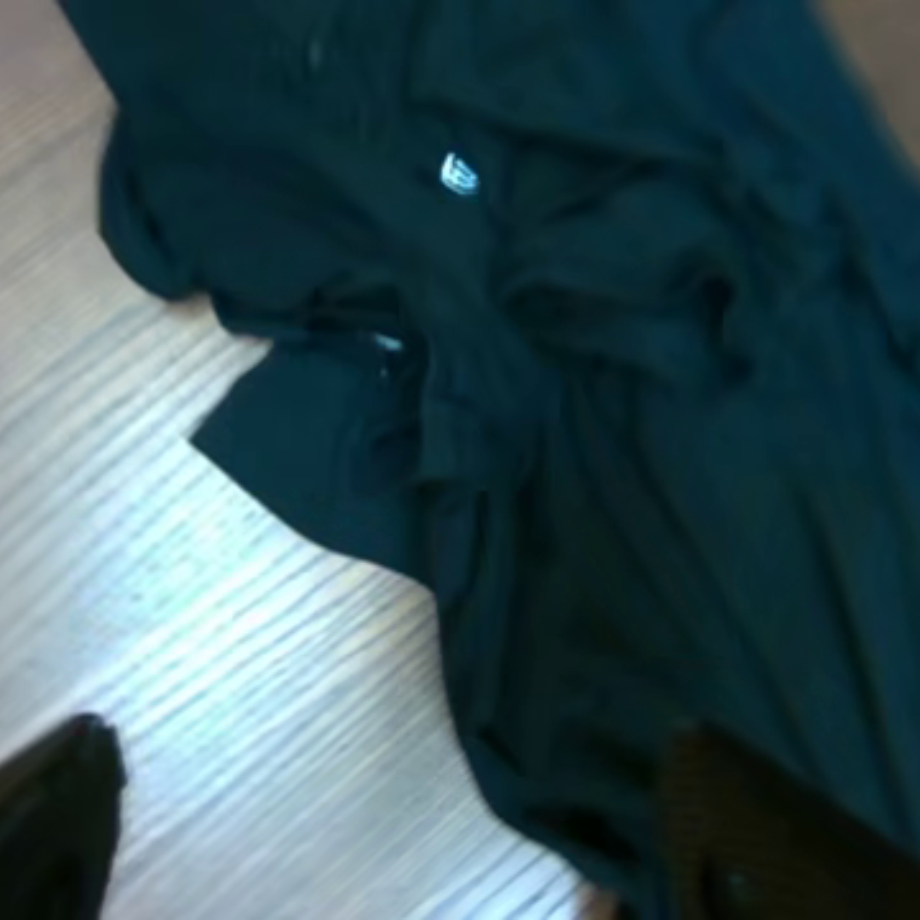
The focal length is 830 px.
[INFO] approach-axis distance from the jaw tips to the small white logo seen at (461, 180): 30.2 cm
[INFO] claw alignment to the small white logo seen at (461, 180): right: 2.9 cm; up: 3.1 cm
